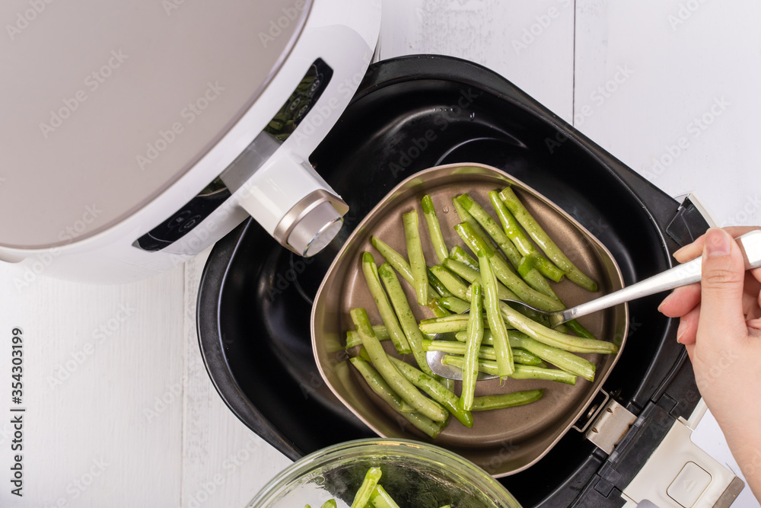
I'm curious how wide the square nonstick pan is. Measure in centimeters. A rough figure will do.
18
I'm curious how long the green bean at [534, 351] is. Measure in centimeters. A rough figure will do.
10
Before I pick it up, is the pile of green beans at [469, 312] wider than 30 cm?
No.
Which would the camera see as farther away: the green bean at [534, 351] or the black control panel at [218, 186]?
green bean
